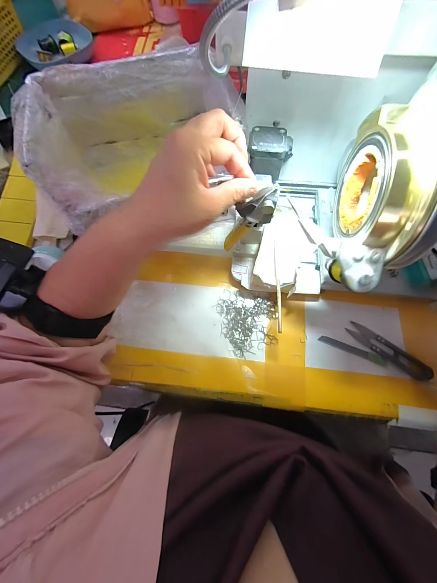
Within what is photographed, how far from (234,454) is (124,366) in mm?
162

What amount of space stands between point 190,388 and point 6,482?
0.560 ft

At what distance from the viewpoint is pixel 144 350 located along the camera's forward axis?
0.302 meters

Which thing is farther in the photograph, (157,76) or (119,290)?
(157,76)

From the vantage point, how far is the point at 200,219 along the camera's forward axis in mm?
186

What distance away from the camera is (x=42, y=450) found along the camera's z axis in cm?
17.2

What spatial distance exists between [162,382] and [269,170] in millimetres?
292

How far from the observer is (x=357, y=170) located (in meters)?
0.214

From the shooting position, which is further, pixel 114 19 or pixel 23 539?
pixel 114 19

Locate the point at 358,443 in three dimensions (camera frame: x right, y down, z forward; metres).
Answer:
(0.252, 0.273, 0.434)

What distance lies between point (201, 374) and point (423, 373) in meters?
0.265

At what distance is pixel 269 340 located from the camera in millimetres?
304

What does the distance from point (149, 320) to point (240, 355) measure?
12.6 cm

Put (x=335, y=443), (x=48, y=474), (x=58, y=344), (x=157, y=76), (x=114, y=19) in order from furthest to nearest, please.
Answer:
(x=114, y=19), (x=335, y=443), (x=157, y=76), (x=58, y=344), (x=48, y=474)

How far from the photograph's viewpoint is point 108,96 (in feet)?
1.021

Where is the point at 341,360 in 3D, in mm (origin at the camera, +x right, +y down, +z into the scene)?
(150, 85, 294)

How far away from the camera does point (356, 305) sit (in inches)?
12.77

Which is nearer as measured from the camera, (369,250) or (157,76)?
(369,250)

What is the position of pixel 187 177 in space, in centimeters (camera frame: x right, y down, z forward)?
(-2.3, -8.2, 17.3)

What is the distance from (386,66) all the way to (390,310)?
268 millimetres

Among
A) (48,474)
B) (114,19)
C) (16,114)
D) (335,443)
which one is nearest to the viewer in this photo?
(48,474)

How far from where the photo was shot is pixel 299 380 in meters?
0.290

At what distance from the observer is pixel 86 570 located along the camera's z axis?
0.121m
